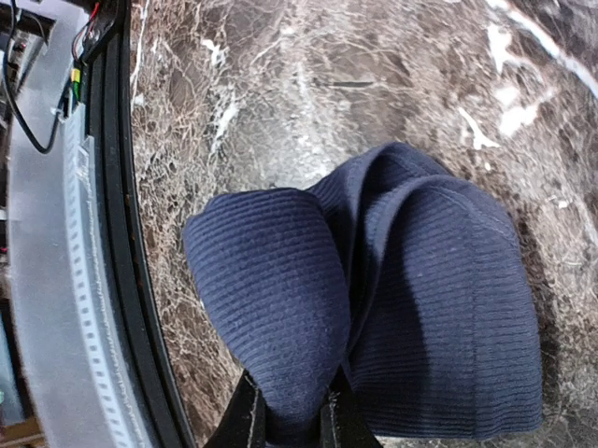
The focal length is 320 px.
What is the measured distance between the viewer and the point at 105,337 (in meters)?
0.204

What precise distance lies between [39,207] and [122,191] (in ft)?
0.727

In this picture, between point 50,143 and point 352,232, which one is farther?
point 50,143

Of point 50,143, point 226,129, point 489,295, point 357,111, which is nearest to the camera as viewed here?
point 489,295

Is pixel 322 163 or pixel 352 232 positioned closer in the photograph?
pixel 352 232

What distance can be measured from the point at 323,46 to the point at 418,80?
44 mm

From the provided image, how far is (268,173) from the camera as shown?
133mm

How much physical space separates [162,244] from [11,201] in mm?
522

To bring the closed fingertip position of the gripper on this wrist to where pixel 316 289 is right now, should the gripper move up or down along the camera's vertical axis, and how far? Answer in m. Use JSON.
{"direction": "up", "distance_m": 0.037}

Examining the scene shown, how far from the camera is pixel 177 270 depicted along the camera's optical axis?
16.2 cm

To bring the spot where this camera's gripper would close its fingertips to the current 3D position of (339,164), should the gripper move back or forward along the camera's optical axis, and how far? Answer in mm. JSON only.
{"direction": "forward", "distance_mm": 23}

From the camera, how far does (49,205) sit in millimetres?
281

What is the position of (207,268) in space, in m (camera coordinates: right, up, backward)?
(-0.021, -0.011, -0.078)

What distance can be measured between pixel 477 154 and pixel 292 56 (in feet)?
0.288

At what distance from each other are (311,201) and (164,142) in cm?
12.4

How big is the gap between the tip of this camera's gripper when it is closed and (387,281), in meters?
0.045

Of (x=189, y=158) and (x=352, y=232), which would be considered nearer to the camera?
(x=352, y=232)

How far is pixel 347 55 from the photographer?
11.5 cm

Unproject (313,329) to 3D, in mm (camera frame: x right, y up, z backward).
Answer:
(5, -24, -70)

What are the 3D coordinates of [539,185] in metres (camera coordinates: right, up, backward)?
(0.079, 0.012, -0.079)

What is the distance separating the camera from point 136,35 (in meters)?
0.208

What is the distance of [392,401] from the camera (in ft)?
0.288

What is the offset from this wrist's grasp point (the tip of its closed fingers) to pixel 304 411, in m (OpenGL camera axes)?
(0.003, 0.009, 0.029)

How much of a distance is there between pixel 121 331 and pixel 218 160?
142 millimetres

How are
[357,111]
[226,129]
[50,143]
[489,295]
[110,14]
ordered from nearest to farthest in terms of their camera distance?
1. [489,295]
2. [357,111]
3. [226,129]
4. [110,14]
5. [50,143]

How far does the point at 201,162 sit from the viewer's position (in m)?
0.155

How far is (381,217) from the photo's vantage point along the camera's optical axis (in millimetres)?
89
